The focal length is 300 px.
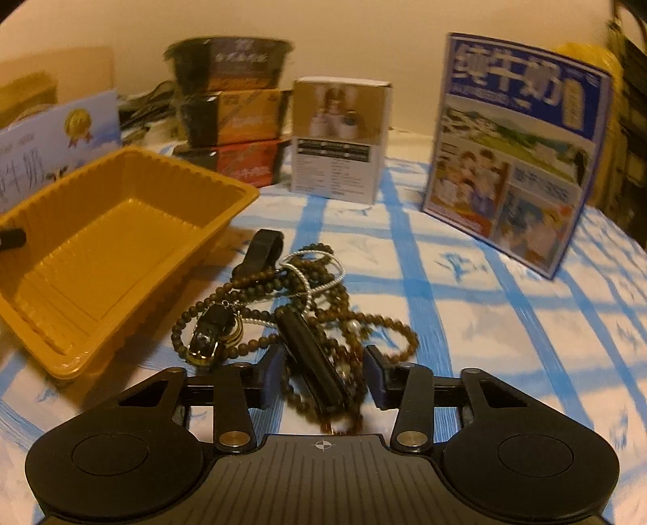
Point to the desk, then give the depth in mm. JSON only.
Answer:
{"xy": [506, 323], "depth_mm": 241}

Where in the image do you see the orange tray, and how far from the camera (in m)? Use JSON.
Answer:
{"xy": [109, 259], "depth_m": 0.262}

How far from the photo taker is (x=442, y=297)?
26.9 cm

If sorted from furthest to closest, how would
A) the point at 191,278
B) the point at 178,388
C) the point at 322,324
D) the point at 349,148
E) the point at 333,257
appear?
the point at 349,148, the point at 333,257, the point at 191,278, the point at 322,324, the point at 178,388

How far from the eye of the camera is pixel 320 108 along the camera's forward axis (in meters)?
0.377

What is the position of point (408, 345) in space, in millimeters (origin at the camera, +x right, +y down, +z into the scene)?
(64, 50, 217)

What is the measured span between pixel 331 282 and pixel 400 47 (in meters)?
1.134

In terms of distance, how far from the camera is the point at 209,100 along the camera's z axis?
35.1 centimetres

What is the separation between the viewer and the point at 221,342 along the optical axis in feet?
0.638

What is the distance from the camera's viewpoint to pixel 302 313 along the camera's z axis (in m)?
0.224

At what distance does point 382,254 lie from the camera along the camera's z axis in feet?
1.064

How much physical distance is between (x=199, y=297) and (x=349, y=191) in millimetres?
280

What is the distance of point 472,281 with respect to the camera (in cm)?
29.1

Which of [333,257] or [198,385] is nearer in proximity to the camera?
[198,385]

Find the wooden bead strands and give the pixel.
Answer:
[397, 336]

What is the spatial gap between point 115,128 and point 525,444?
533mm

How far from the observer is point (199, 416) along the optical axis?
0.516 ft

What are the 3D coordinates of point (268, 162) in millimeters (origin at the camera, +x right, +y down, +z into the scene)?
(-90, -193, 466)

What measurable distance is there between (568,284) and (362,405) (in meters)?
0.328

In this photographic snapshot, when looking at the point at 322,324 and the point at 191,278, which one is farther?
the point at 191,278
